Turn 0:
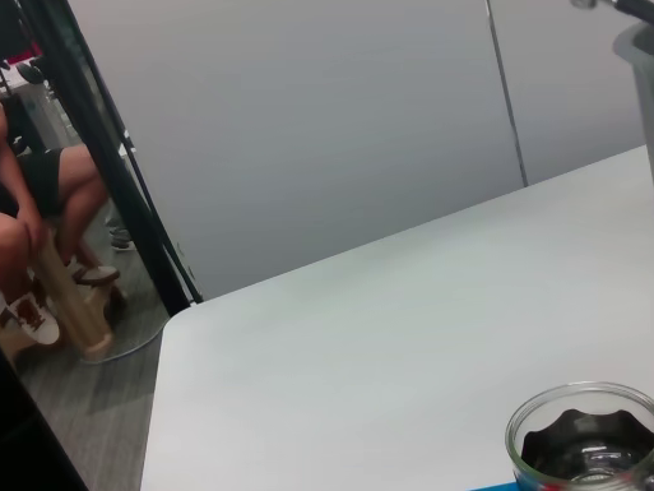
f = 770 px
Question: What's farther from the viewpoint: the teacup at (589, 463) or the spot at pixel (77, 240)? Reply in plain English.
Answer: Checking the teacup at (589, 463) against the spot at pixel (77, 240), the farther from the camera turns out to be the spot at pixel (77, 240).

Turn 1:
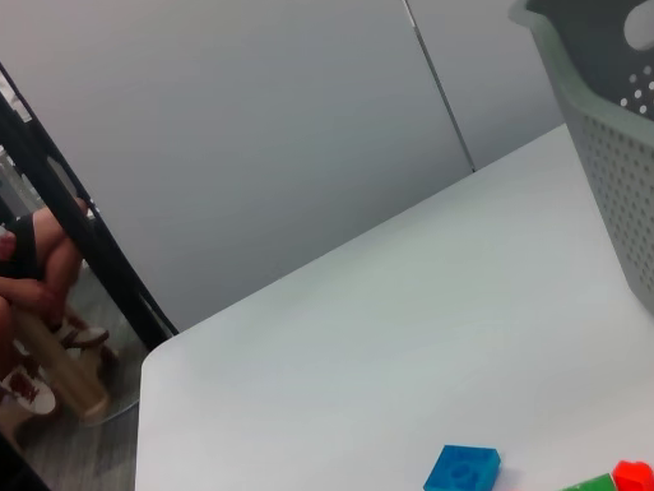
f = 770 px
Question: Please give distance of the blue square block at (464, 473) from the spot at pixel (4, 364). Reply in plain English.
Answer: Going straight from the blue square block at (464, 473) to the spot at pixel (4, 364) covers 1.992 meters.

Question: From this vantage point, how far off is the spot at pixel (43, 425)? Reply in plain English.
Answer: The distance from the camera to the spot at pixel (43, 425) is 2.343 meters.

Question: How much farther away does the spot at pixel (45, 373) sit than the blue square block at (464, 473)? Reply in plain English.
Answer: The distance from the camera to the spot at pixel (45, 373) exceeds that to the blue square block at (464, 473) by 1.770 meters.

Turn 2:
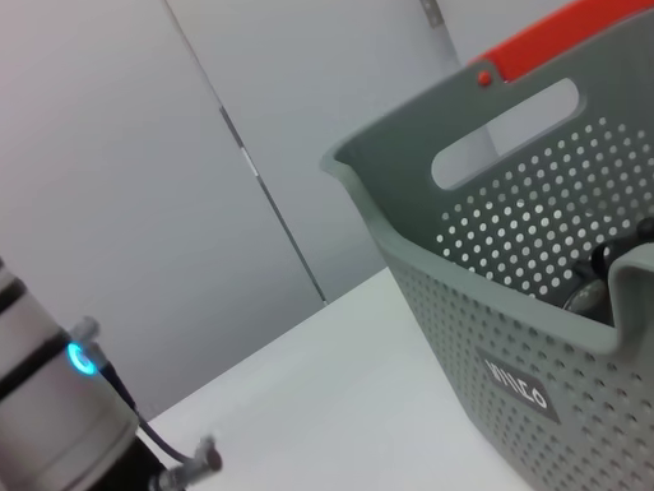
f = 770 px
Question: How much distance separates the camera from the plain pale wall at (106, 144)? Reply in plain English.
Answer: The plain pale wall at (106, 144) appears at a camera distance of 0.738 meters.

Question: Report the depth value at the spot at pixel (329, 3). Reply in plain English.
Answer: The distance from the camera to the spot at pixel (329, 3) is 0.756 meters.

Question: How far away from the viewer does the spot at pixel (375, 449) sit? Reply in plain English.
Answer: The distance between the lens and the spot at pixel (375, 449) is 0.496 meters.

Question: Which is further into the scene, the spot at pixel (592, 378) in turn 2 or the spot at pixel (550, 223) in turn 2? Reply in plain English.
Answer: Out of the spot at pixel (592, 378) in turn 2 and the spot at pixel (550, 223) in turn 2, the one further from the camera is the spot at pixel (550, 223) in turn 2.

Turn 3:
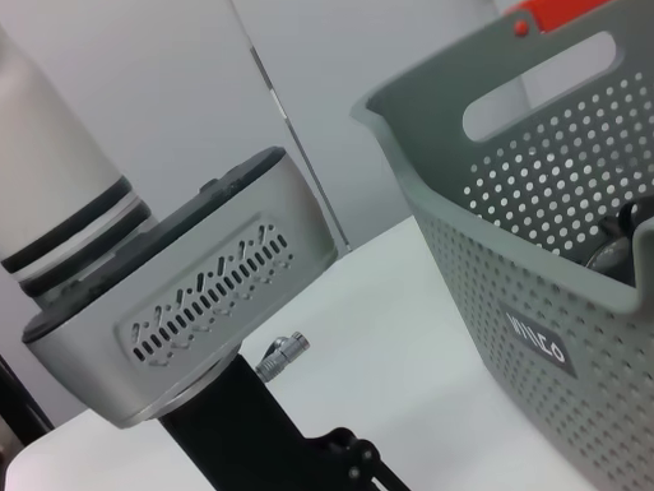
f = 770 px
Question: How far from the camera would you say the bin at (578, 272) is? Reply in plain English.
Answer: Relative to the camera, the bin at (578, 272) sits at a depth of 0.255 meters.

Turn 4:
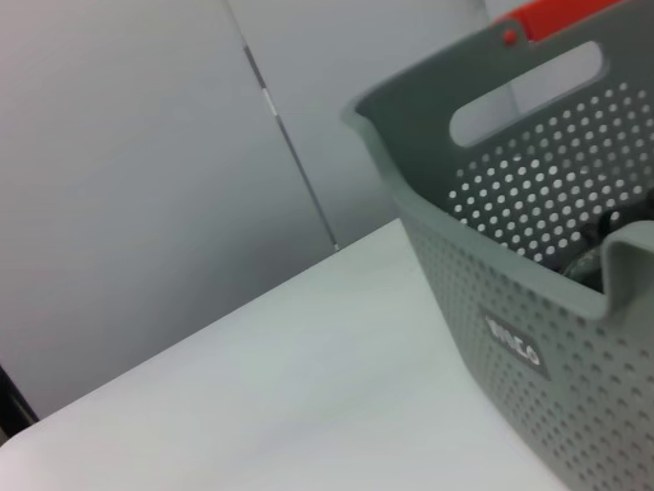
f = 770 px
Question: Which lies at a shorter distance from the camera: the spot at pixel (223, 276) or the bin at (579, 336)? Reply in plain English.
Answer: The spot at pixel (223, 276) and the bin at (579, 336) differ in depth, and the closer of them is the bin at (579, 336).

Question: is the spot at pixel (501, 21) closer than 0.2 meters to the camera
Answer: No.

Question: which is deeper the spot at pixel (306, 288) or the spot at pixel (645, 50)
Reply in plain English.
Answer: In terms of distance to the camera, between the spot at pixel (306, 288) and the spot at pixel (645, 50) the larger belongs to the spot at pixel (306, 288).

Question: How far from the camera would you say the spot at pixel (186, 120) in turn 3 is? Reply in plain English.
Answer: Measured from the camera, the spot at pixel (186, 120) in turn 3 is 0.762 meters away.

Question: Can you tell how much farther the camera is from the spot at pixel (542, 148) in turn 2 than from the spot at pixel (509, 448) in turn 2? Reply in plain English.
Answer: The spot at pixel (542, 148) in turn 2 is more remote from the camera than the spot at pixel (509, 448) in turn 2 by 0.109 meters.

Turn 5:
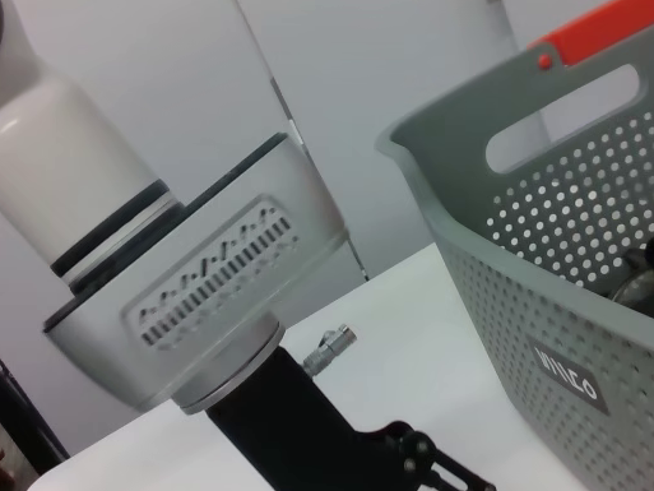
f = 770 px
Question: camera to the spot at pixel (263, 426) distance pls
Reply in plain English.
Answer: From the viewpoint of this photo, the spot at pixel (263, 426) is 0.320 meters away.

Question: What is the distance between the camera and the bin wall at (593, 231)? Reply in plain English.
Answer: In camera coordinates, the bin wall at (593, 231) has a depth of 0.504 meters.

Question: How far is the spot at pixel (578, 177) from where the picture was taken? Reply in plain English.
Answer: The spot at pixel (578, 177) lies at roughly 0.494 meters from the camera.

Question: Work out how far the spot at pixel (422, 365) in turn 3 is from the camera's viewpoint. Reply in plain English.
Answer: The spot at pixel (422, 365) in turn 3 has a depth from the camera of 0.525 meters.

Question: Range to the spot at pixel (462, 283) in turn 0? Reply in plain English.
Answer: The spot at pixel (462, 283) in turn 0 is at a depth of 0.602 meters.

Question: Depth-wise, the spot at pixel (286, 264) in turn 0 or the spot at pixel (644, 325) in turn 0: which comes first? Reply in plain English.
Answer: Of the spot at pixel (286, 264) in turn 0 and the spot at pixel (644, 325) in turn 0, the one in front from the camera's view is the spot at pixel (644, 325) in turn 0.

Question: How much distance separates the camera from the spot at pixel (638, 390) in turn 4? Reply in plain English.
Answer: The distance between the lens and the spot at pixel (638, 390) in turn 4 is 0.251 meters.

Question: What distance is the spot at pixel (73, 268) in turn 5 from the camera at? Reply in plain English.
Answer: Along the camera's viewing axis, the spot at pixel (73, 268) in turn 5 is 0.299 meters out.

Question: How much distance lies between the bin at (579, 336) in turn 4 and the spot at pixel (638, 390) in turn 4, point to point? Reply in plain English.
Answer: The spot at pixel (638, 390) in turn 4 lies at a distance from the bin at (579, 336) in turn 4 of about 0.027 meters.

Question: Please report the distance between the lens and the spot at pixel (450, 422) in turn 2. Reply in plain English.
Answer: Relative to the camera, the spot at pixel (450, 422) in turn 2 sits at a depth of 0.484 meters.

